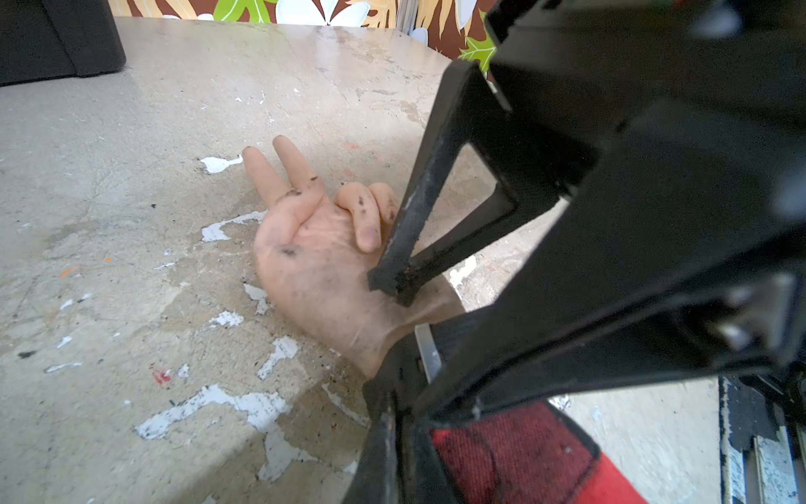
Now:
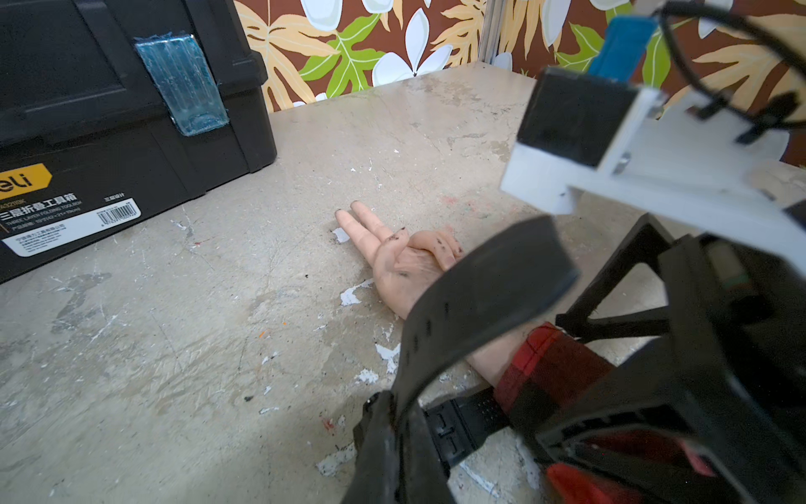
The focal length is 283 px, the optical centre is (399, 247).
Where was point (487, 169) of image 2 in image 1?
[394, 123]
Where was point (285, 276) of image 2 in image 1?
[119, 204]
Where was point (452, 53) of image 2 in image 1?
[370, 14]
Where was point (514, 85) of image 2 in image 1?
[429, 57]
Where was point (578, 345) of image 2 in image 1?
moved
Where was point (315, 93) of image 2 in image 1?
[197, 12]
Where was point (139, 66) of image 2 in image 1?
out of view
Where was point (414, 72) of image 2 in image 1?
[327, 22]
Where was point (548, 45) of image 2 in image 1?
[460, 28]
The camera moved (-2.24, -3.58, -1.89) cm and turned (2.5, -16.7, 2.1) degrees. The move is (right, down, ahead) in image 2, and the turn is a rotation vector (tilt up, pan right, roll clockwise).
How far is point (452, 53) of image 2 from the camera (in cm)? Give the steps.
Match in image 1: (370, 14)
Lens distortion: small, but non-square pixels can throw off triangulation
Depth by eye ≈ 69.6 cm
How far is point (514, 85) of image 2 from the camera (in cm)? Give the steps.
Match in image 1: (429, 57)
Lens distortion: small, but non-square pixels can throw off triangulation
Depth by eye ≈ 58.3 cm
